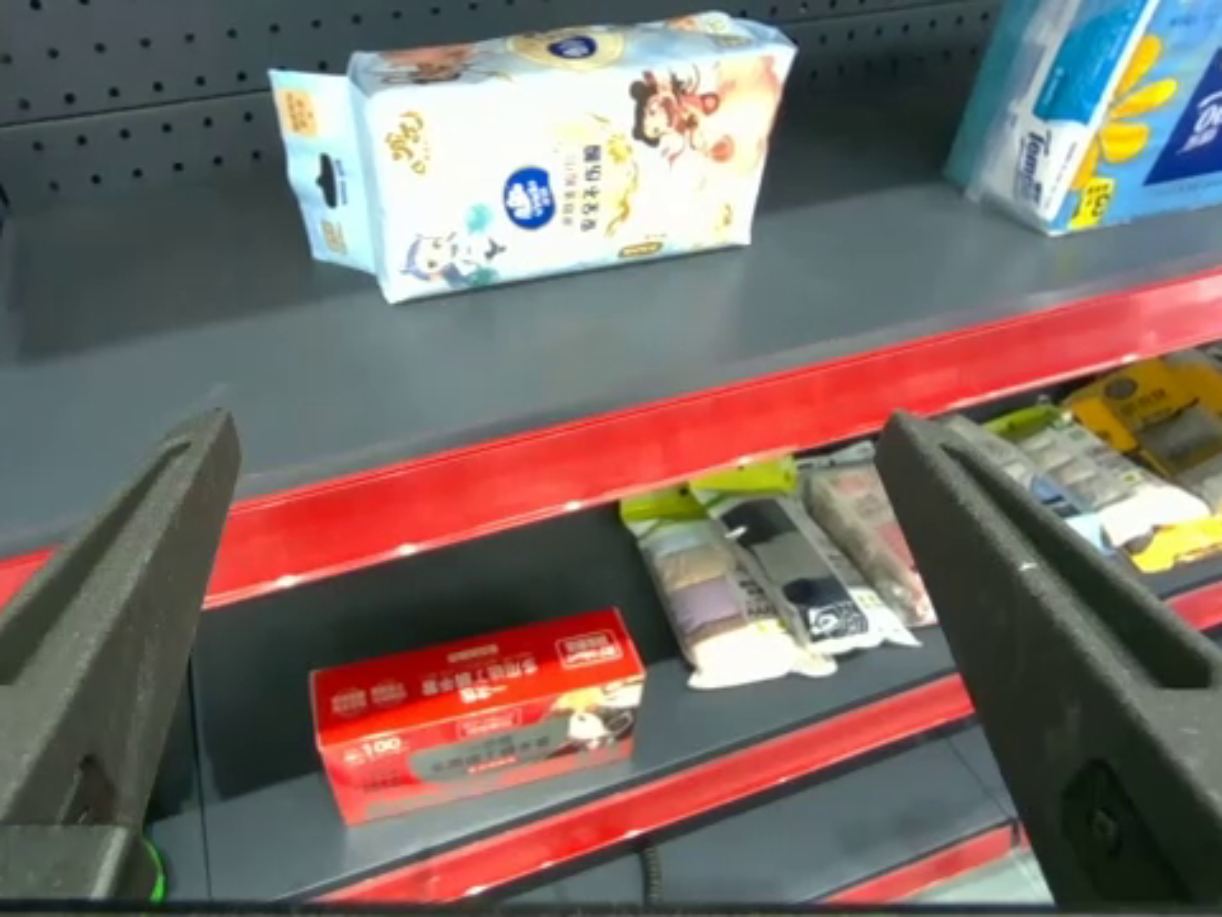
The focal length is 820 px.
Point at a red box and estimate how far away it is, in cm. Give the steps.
Pixel: (479, 701)
Edges: (319, 751), (645, 679)
Size in pixels = √((645 − 319)² + (751 − 679)²) = 334 px
Real size ≈ 23.2 cm
Distance = focal length × real size / size in pixels = 820 × 23.2 / 334 = 57.0 cm
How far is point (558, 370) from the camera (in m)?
0.374
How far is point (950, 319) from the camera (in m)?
0.399
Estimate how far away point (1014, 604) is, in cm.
9.4
